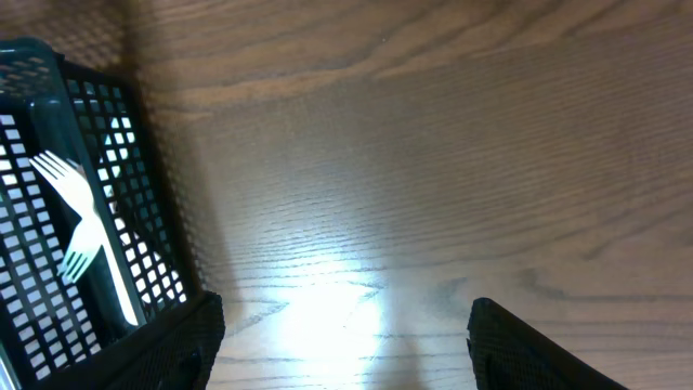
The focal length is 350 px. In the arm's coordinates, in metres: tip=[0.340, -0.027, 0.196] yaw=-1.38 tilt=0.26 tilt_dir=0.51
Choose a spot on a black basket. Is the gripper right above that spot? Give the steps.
Black basket: pixel (70, 115)
Where the gripper would land: (364, 190)
Gap right in the picture ≈ -0.186 m
Gap up in the picture ≈ 0.059 m
Picture right, in the arm's axes = (cos(yaw), sin(yaw)) = (cos(-1.38), sin(-1.38)) = (0.190, -0.982)
Picture up, in the arm's axes = (-sin(yaw), cos(yaw)) = (0.982, 0.190)
Move = gap right · picture right + gap up · picture up = -0.186 · (0.190, -0.982) + 0.059 · (0.982, 0.190) = (0.023, 0.194) m
New position = tip + move = (0.340, -0.027) + (0.023, 0.194) = (0.363, 0.167) m
Length of the move = √(0.023² + 0.194²) = 0.195 m
Lined up (within 0.02 m)? 0.195 ≥ 0.02, so no
